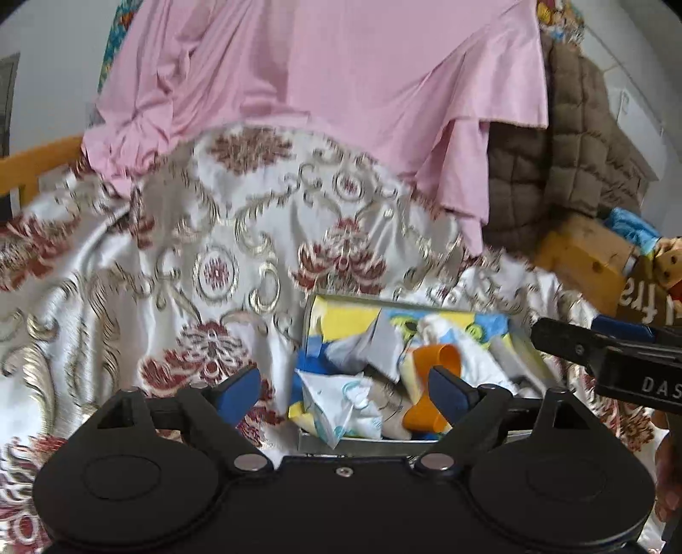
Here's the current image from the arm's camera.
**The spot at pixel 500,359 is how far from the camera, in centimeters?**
37.5 cm

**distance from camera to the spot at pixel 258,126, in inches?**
23.4 in

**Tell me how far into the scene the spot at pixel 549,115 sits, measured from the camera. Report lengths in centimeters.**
57.6 cm

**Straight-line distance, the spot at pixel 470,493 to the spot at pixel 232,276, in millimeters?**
413 mm

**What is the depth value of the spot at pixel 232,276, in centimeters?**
41.6 cm

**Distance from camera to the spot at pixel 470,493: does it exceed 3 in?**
no

